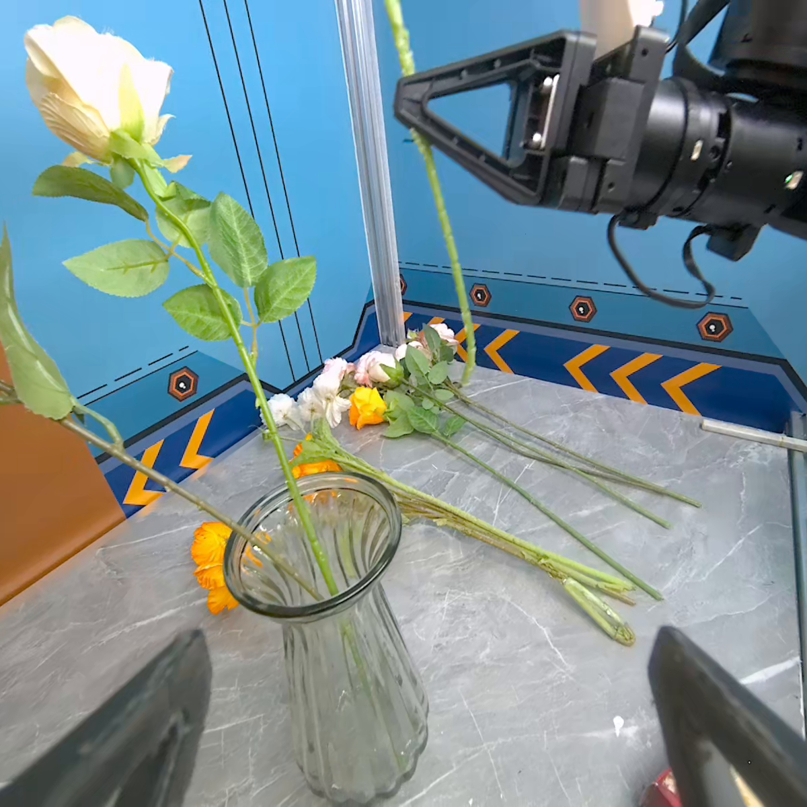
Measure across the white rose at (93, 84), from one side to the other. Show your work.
Actual size ≈ 6.2 cm
Opposite edges: (64, 140), (118, 37)
Size in pixels = √((118 − 64)² + (140 − 37)²) = 116 px
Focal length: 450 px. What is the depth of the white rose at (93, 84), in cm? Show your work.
Depth = focal length × actual size / size in pixels = 450 × 6.2 / 116 = 24.1 cm
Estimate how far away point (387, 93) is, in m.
0.797
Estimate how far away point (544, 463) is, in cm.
61.5
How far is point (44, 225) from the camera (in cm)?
48.2
